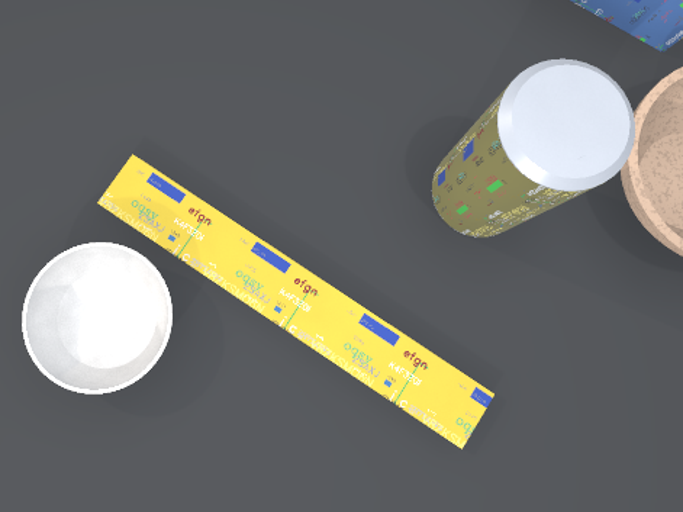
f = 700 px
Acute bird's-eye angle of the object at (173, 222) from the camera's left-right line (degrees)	33
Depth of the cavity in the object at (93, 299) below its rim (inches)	0.8
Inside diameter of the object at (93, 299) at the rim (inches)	2.9
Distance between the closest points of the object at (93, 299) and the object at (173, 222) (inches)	0.5
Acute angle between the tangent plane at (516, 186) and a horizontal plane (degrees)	90
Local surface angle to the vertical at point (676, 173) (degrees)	90
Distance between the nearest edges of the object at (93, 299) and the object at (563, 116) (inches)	6.0
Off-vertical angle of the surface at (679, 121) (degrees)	38
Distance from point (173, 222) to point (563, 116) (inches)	8.4
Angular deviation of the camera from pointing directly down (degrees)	8
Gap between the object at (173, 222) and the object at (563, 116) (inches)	2.5
